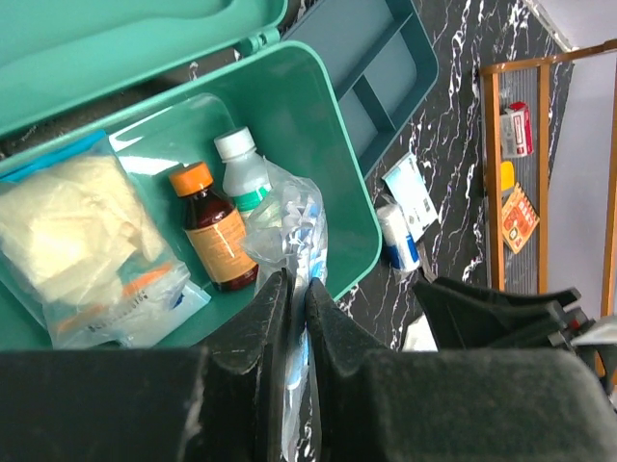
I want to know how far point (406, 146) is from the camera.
~463mm

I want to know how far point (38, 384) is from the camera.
~32mm

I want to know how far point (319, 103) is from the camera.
~234mm

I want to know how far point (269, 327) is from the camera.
~90mm

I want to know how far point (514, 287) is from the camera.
~686mm

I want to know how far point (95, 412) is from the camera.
~30mm

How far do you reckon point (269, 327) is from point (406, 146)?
~417mm

